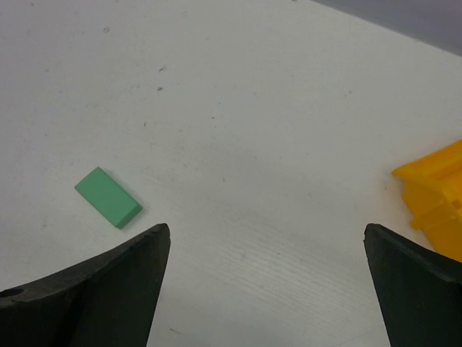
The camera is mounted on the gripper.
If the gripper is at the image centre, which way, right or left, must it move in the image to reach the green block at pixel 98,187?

Left.

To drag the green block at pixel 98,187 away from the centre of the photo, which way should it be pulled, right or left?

Left.

